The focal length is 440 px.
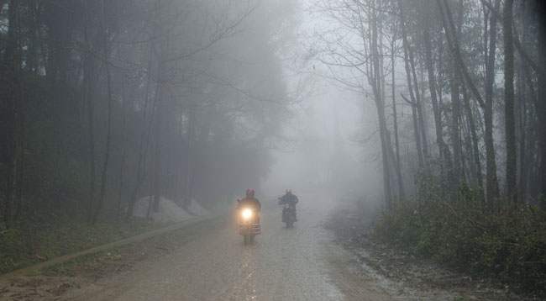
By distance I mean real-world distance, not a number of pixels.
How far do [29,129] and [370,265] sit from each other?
13488 millimetres

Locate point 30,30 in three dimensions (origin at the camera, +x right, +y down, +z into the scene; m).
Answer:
(-9.35, -4.62, 17.12)

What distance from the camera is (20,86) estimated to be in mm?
12094

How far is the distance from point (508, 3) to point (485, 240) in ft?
18.2

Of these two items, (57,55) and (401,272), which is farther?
(57,55)

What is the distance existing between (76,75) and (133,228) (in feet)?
29.9

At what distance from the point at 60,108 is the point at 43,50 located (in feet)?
10.5

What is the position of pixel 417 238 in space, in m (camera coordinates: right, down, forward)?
(3.86, 2.35, 11.89)

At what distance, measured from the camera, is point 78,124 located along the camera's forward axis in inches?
819

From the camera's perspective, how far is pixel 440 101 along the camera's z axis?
1598 centimetres

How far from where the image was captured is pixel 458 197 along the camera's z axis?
1162cm

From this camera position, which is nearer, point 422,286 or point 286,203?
point 422,286

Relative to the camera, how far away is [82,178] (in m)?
18.4

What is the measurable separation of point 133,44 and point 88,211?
26.7ft

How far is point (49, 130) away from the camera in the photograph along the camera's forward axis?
60.2 feet

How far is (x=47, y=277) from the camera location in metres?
8.57

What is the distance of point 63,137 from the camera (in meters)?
19.1

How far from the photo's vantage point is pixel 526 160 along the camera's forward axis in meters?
18.1

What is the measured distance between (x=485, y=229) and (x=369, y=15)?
1343 cm

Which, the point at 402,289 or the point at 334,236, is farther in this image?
the point at 334,236

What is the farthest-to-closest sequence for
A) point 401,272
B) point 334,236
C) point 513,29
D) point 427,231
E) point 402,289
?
point 334,236 → point 513,29 → point 427,231 → point 401,272 → point 402,289

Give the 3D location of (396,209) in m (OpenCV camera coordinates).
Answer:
(4.25, 2.04, 15.32)

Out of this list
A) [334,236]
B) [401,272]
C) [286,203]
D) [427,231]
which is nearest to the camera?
[401,272]
